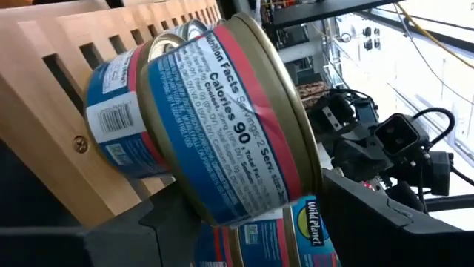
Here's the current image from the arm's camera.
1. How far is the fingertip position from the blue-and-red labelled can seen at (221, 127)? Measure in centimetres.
4.1
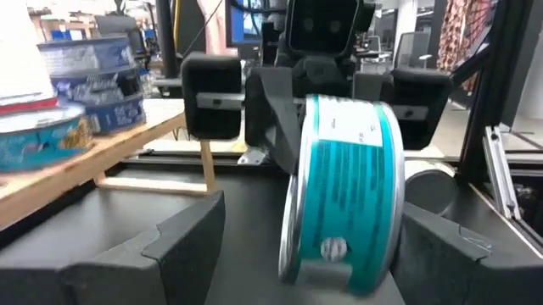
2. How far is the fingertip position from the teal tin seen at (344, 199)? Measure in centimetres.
3.1
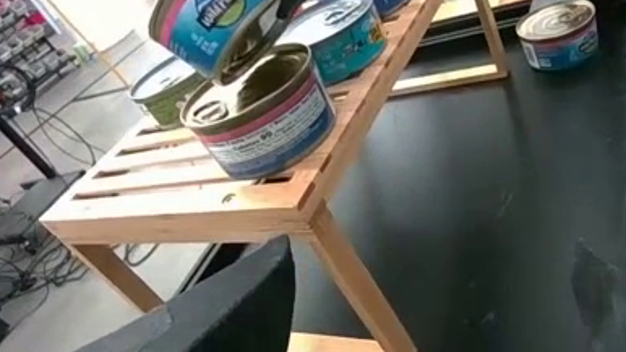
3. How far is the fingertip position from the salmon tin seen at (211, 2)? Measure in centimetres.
21.0
